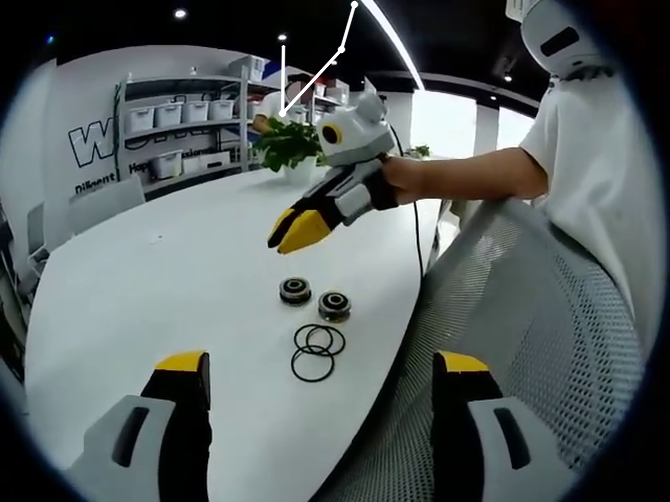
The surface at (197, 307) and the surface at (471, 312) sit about 13.8 in from each other.
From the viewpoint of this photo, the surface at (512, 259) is 7.4 in away.
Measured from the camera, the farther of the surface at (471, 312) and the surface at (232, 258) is the surface at (232, 258).
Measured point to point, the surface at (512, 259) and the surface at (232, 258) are 17.0 in apart.
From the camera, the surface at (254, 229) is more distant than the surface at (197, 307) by 9.3 in.
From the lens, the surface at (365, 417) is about 6.3 in away.
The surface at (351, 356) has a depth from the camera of 8.8 in.
